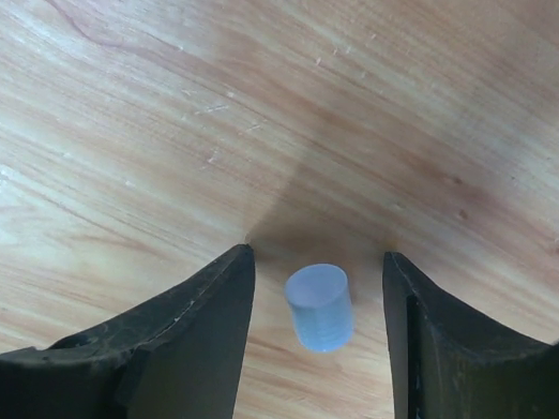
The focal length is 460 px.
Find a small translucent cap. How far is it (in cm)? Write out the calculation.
Pixel: (319, 308)
Edge pixels: (291, 313), (351, 303)
Apparent span = √((351 - 291)² + (313 - 303)²) = 61 px
Actual span ≈ 2.1 cm
Depth = focal length × actual span / apparent span = 460 × 2.1 / 61 = 15.8 cm
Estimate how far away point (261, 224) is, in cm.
14.6
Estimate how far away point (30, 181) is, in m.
0.14
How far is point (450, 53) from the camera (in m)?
0.12
